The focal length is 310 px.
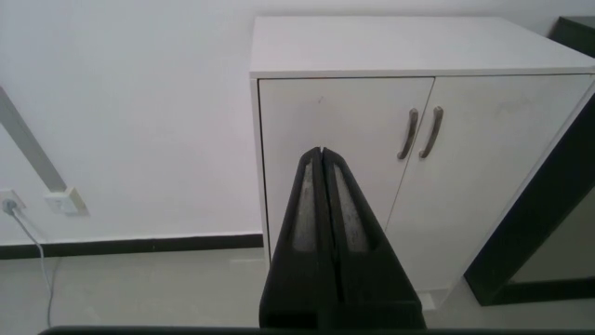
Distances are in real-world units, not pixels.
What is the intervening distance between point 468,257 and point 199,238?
754mm

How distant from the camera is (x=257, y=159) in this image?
0.449m

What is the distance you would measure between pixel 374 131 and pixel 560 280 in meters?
0.838

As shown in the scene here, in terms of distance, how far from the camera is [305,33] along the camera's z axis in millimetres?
490

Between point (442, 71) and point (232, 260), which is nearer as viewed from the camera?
point (442, 71)

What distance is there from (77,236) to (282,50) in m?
0.904

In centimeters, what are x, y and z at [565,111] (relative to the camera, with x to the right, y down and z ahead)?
(40.0, -9.0, 45.4)

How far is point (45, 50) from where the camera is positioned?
57.8cm

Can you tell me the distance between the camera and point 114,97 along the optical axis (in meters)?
0.649

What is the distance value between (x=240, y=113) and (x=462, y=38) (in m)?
0.453

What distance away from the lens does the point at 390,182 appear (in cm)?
52.4

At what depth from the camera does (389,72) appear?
386 mm

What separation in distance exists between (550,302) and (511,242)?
40.0 centimetres

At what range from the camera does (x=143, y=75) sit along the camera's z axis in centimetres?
62.4

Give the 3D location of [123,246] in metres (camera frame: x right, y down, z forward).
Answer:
(-0.551, 0.236, 0.962)

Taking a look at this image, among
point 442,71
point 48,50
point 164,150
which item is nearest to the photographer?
point 442,71

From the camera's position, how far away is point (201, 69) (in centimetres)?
62.5

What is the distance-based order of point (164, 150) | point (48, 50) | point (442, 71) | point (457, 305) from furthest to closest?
1. point (457, 305)
2. point (164, 150)
3. point (48, 50)
4. point (442, 71)

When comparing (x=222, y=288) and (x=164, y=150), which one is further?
(x=222, y=288)

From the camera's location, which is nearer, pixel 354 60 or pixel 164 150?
pixel 354 60

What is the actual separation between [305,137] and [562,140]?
538 mm

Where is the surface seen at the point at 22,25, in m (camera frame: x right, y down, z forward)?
(-0.494, -0.262, 0.549)

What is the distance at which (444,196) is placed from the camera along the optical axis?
55.6 centimetres
